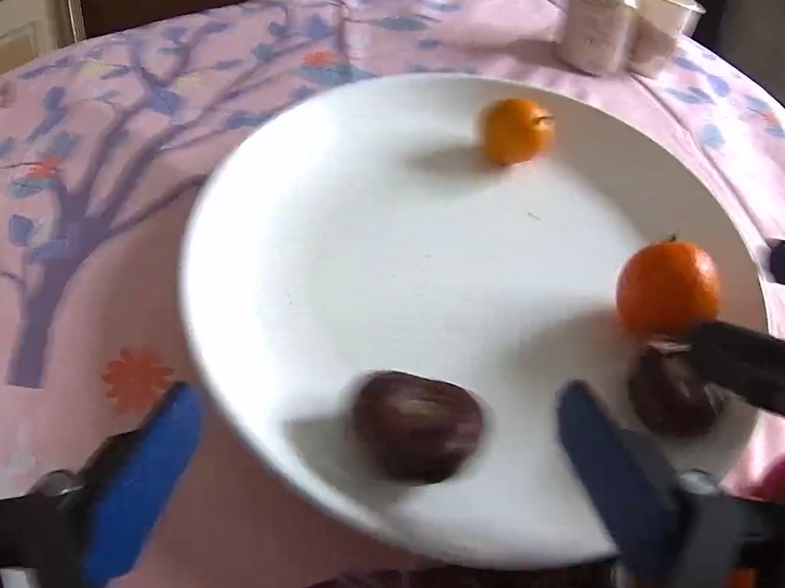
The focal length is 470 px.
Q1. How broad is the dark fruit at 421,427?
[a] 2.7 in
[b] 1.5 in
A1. [b]

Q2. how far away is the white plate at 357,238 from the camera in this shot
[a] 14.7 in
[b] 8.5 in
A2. [b]

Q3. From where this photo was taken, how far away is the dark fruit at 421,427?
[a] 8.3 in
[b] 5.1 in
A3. [b]

